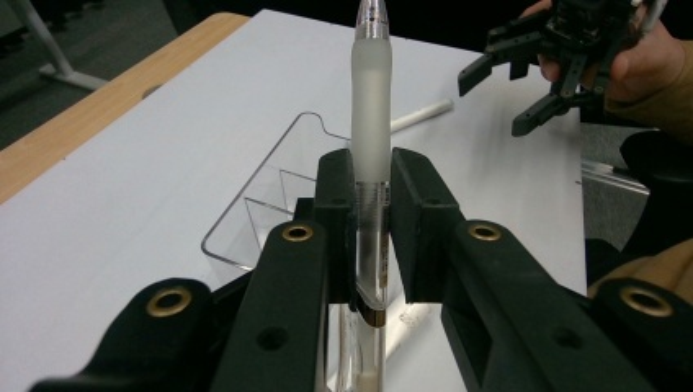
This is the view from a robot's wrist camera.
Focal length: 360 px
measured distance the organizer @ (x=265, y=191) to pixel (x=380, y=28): 15.6 cm.
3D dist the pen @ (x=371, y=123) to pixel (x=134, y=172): 34.1 cm.
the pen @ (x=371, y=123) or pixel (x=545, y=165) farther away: Pixel (x=545, y=165).
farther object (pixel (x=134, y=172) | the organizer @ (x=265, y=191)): Pixel (x=134, y=172).
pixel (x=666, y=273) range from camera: 31.9 cm.
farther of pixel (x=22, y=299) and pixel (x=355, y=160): Pixel (x=22, y=299).
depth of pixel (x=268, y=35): 55.2 cm.
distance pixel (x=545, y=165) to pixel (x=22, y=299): 48.6 cm.
